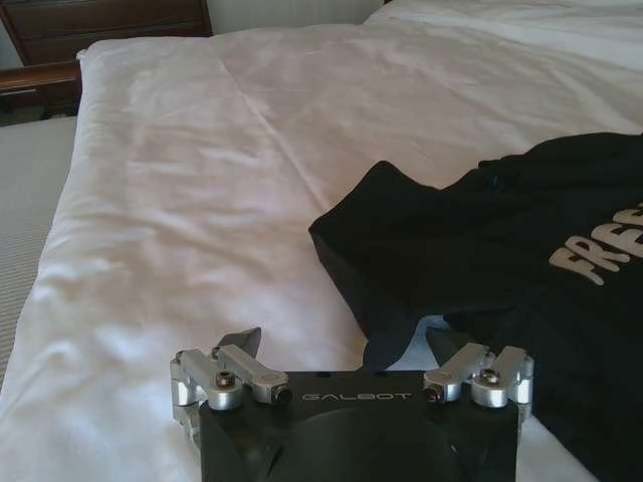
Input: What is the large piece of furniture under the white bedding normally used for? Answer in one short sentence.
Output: It is normally used for sleeping or resting.
Input: Depth of the point at (463, 19) from the viewer? Reply in plain English.
Output: I'd say 1209 millimeters.
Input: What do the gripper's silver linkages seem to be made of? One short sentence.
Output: They seem to be made of metal.
Input: I'm wondering how far the shirt located at (481, 261) is from the point at (22, 446). Reply in plain English.
Output: Close to 347 millimeters.
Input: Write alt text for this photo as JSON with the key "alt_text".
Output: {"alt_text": "A robot gripper over a white bed with a black printed shirt lying on it."}
Input: depth from camera for the shirt located at (481, 261)
Reply in plain English.
Output: Close to 325 millimeters.
